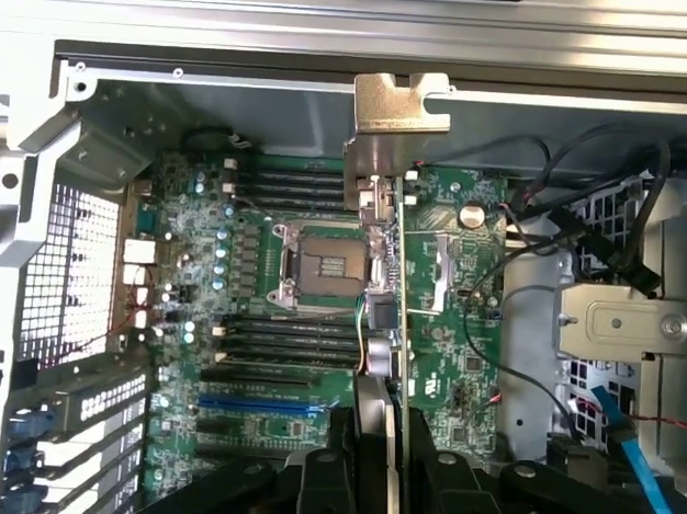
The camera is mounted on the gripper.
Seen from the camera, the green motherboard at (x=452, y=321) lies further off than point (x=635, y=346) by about 84 mm.
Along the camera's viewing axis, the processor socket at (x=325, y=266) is 358 mm out.
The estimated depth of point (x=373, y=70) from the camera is 215 mm.
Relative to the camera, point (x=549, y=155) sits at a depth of 281 mm.
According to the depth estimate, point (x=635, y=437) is 262 mm from the camera.
